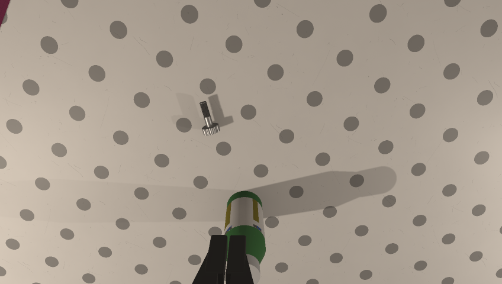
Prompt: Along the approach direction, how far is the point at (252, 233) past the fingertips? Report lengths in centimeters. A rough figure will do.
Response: About 15 cm

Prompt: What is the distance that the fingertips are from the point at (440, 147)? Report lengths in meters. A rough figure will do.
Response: About 0.34 m

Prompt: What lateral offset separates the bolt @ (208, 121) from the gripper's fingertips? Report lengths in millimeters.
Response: Left: 38 mm

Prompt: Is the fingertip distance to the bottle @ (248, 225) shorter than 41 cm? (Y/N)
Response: Y

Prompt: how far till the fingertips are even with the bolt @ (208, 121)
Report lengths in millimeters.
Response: About 221 mm

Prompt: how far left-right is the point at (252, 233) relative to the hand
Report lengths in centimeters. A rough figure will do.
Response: Right: 1 cm

